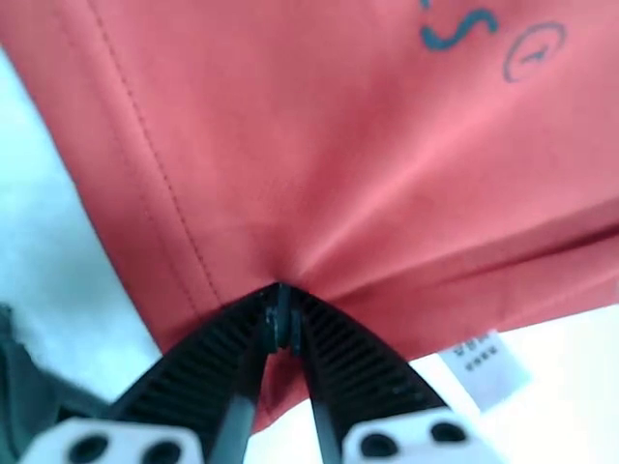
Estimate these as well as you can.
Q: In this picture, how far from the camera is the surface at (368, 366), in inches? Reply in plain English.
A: The distance between the lens and the surface at (368, 366) is 3.7 in.
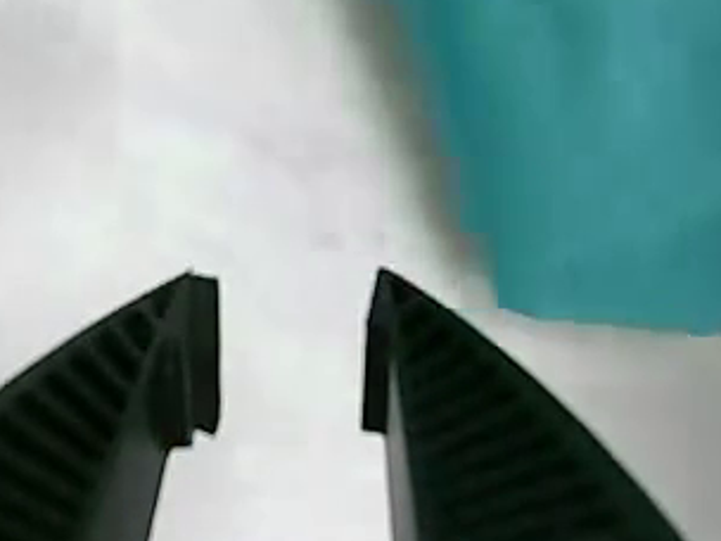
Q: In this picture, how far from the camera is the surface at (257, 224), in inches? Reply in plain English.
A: The distance between the lens and the surface at (257, 224) is 7.2 in.
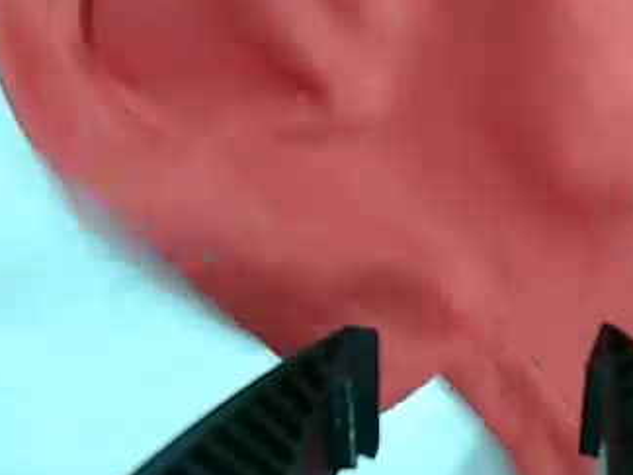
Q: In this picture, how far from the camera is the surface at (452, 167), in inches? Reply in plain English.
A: The distance between the lens and the surface at (452, 167) is 7.0 in.
